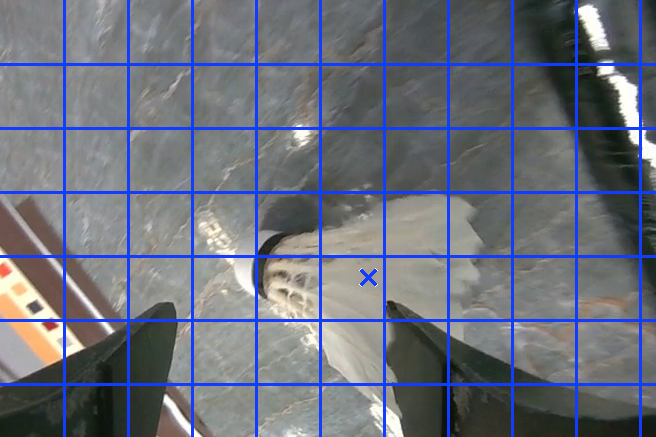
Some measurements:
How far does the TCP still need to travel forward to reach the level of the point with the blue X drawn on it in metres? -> 0.005 metres
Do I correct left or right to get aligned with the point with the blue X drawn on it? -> Right
